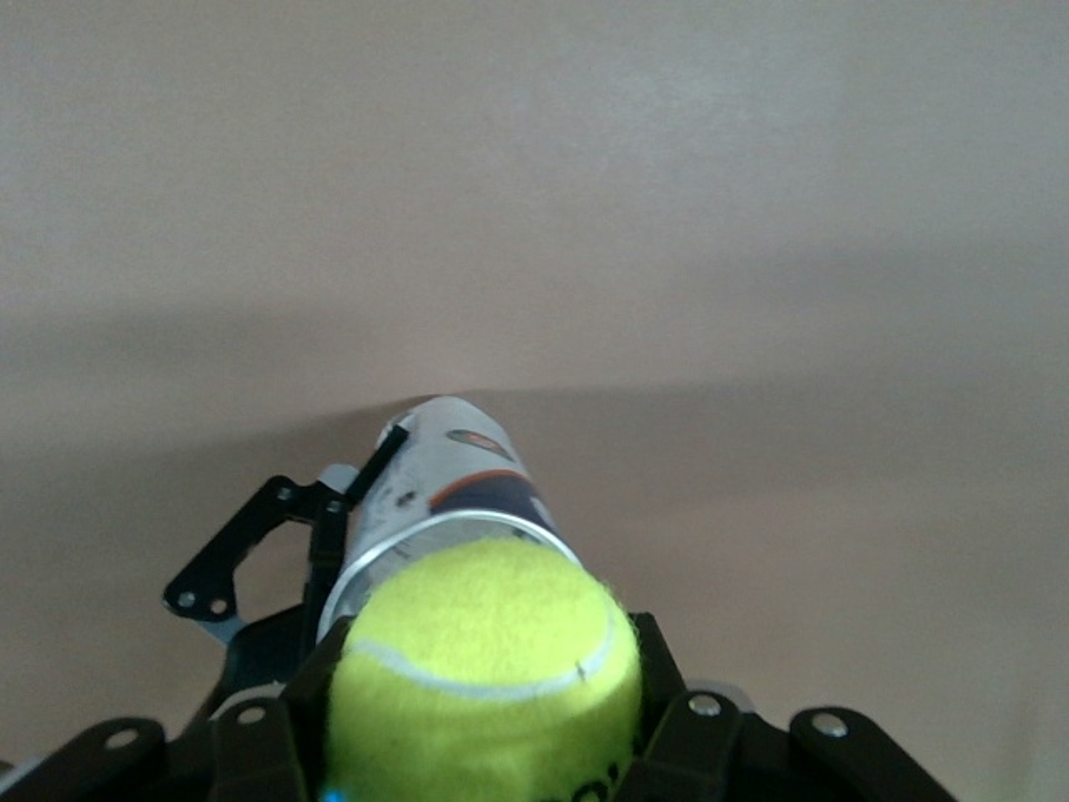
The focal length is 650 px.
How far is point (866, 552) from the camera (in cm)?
44.6
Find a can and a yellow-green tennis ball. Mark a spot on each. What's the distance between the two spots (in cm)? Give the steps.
Can: at (458, 485), depth ≈ 19.5 cm
Yellow-green tennis ball: at (488, 684), depth ≈ 10.6 cm
Offset across the image ≈ 2.7 cm
Depth offset = 19.5 − 10.6 = 8.9 cm
Total distance = √(offset across the image² + depth offset²) = √(2.7² + 8.9²) = 9.3 cm
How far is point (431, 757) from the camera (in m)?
0.102
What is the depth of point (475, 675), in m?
0.107
